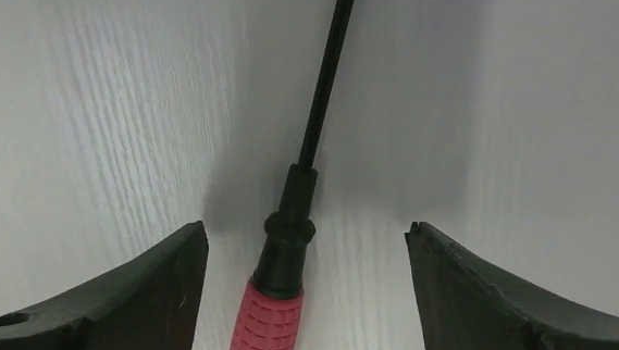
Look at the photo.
[request] Estimate the camera's range to the point at (271,321). Tell me briefly.
[reply] I'd say 153 mm.
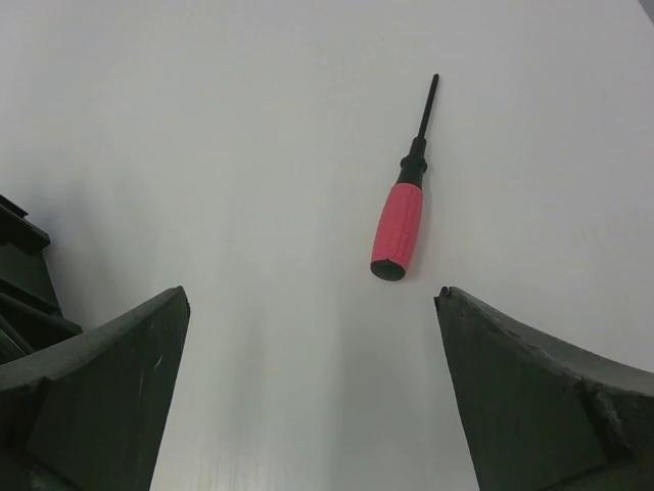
[request] Estimate the camera's range to the point at (408,40). Tell me briefly.
[reply] I'd say 337 mm.
